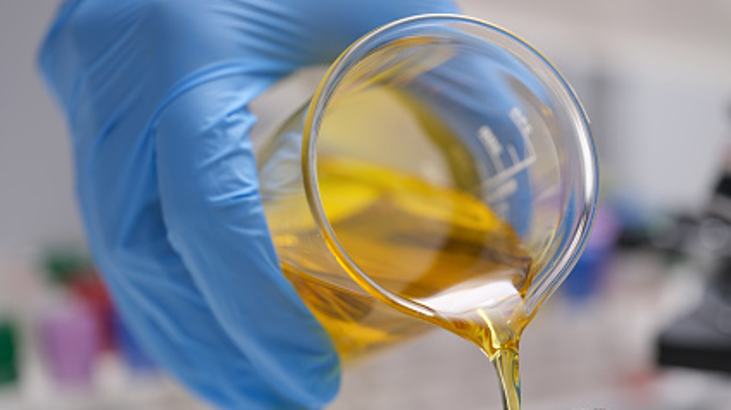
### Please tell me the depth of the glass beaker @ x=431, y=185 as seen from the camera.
388 mm

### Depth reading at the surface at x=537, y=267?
354 mm

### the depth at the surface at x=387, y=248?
370 mm

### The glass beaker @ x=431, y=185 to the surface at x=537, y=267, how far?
47 mm

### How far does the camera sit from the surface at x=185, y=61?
386 mm

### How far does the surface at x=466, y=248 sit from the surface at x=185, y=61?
86 mm

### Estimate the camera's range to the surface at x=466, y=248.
371 mm

